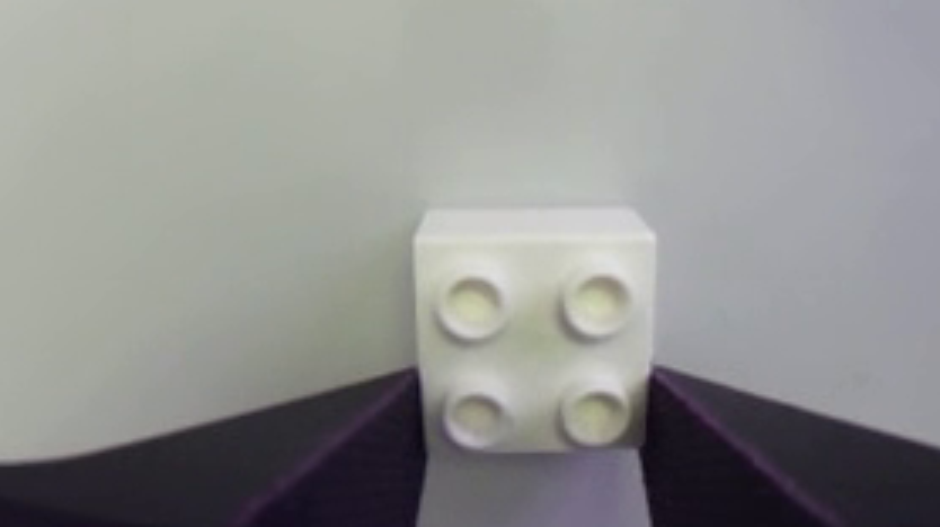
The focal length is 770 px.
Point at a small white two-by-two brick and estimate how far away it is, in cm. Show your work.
Location: (532, 275)
Endpoints: (417, 331), (650, 331)
Apparent size = 650 − 417 = 233 px
Actual size ≈ 3.2 cm
Distance = focal length × actual size / apparent size = 770 × 3.2 / 233 = 10.6 cm
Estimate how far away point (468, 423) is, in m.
0.10
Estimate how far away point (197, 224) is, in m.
0.12
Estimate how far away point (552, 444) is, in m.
0.10
